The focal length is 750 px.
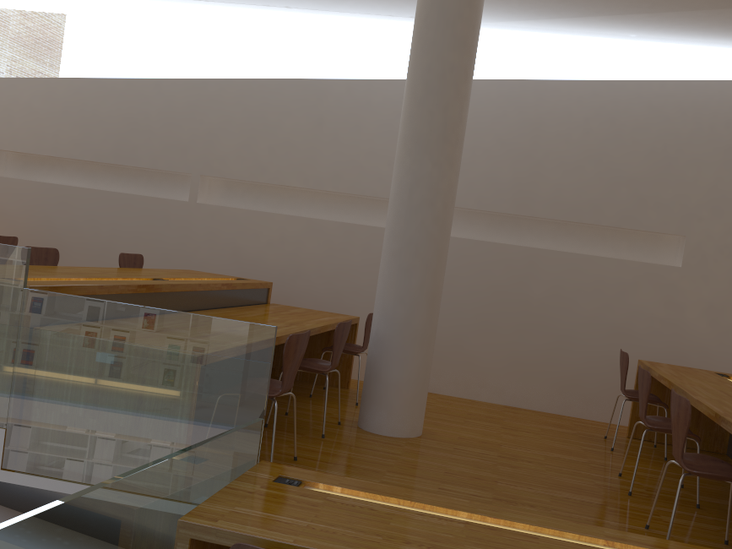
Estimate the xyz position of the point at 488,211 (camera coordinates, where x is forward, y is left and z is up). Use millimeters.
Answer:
(6516, -1067, 547)

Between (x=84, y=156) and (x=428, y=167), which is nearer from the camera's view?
(x=428, y=167)

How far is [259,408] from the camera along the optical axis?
119 inches

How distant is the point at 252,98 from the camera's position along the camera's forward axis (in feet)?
22.7

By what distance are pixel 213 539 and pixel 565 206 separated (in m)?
4.83

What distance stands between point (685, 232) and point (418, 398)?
2916 mm

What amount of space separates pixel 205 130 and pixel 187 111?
256 millimetres

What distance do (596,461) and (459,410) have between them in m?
1.36

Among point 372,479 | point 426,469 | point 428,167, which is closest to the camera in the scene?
point 372,479

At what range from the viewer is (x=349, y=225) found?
672 centimetres

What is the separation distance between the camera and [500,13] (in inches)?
244

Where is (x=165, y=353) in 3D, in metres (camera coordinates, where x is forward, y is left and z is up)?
(3.07, 0.82, -0.32)

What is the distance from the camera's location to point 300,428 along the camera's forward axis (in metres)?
4.60

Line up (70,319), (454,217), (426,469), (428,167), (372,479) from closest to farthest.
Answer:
(70,319), (372,479), (426,469), (428,167), (454,217)

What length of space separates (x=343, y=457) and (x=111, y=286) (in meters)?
1.52

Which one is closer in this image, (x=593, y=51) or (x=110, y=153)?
(x=593, y=51)

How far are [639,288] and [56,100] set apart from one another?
5663mm

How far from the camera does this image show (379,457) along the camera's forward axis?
4176mm

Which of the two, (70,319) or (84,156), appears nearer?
(70,319)

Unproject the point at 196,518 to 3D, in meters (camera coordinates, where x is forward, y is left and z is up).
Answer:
(2.30, 0.52, -0.75)

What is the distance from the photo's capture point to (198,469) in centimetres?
252

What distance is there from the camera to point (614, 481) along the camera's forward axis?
434 centimetres

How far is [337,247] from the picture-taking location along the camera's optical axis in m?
6.74
